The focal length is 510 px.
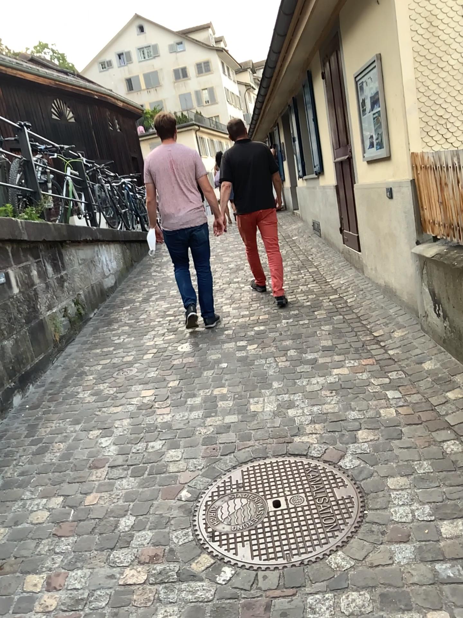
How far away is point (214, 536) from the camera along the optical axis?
2094 mm

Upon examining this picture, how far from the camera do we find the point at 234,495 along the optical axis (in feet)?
7.66

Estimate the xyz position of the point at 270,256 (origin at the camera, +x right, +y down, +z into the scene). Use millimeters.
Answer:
(360, -489, 4914)

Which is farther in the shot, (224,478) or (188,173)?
(188,173)

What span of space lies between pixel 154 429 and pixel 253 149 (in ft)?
9.93

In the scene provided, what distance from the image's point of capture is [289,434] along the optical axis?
274 cm

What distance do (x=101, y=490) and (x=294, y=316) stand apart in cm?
253

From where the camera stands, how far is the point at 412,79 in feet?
10.9

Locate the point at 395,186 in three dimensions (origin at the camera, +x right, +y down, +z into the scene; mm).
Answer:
(1205, -895, 3805)

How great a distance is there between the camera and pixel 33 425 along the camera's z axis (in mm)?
3324

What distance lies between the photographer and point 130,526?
7.31 feet

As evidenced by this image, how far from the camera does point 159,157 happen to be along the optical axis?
4316mm

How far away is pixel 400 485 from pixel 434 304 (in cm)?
159

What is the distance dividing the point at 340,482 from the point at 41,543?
132 cm

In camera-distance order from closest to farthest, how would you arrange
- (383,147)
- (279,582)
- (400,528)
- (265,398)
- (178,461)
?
(279,582), (400,528), (178,461), (265,398), (383,147)

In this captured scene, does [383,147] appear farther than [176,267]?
No

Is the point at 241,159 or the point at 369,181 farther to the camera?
the point at 241,159

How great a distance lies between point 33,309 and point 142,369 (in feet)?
3.71

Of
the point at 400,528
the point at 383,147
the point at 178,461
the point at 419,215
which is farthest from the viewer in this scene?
the point at 383,147

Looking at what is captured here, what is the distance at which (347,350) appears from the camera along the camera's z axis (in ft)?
12.1

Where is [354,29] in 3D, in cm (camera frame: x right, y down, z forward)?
(102, -233, 431)

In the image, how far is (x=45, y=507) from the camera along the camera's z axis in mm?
2455

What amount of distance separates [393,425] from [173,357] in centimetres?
195
